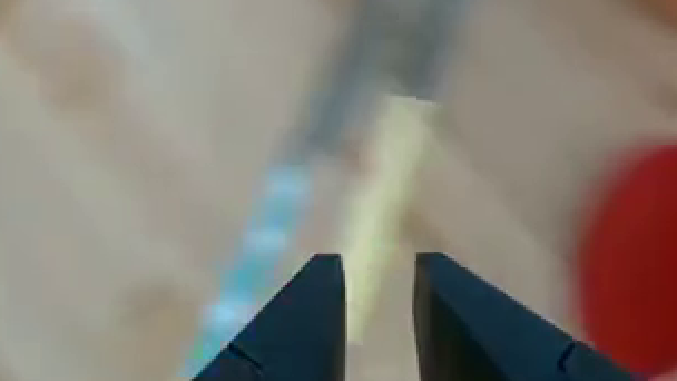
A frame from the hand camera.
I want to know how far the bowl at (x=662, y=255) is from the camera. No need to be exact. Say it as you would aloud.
two hundred seventy-four millimetres
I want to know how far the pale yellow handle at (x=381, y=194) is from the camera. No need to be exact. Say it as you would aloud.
three hundred twenty millimetres
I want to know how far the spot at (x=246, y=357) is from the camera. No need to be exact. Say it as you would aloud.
seventy-three millimetres
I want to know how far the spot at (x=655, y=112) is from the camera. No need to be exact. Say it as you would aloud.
three hundred twelve millimetres
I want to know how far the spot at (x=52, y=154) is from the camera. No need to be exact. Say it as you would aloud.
three hundred thirty-nine millimetres
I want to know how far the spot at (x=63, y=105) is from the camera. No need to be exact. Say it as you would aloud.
three hundred forty-one millimetres
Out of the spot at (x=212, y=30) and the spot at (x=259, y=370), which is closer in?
the spot at (x=259, y=370)
